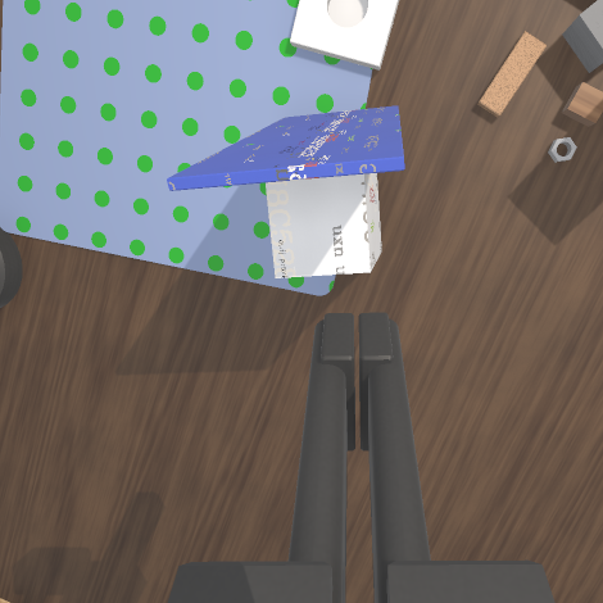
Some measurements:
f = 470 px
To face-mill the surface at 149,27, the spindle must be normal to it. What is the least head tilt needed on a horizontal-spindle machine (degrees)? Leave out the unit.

90

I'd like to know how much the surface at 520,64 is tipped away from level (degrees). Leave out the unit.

0

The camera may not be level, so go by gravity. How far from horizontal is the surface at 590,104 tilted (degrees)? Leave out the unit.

0

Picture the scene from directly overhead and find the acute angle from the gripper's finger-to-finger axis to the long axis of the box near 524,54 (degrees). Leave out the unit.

57

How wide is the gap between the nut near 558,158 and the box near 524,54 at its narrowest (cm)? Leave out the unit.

4.5

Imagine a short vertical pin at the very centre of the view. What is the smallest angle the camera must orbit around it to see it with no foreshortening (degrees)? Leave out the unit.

74

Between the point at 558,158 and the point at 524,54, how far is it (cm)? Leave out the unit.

8.0

